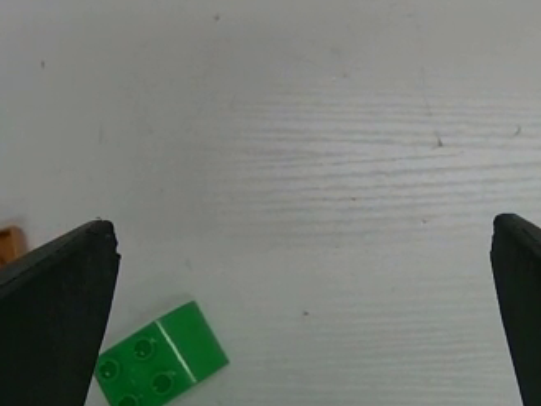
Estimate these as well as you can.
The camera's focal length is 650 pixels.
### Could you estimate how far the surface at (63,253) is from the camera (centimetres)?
Approx. 12.4 cm

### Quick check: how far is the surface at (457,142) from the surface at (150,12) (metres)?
Approx. 0.163 m

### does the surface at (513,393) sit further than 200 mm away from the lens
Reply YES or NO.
YES

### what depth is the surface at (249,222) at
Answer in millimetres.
Approx. 302 mm

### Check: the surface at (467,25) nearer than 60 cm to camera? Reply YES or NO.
YES

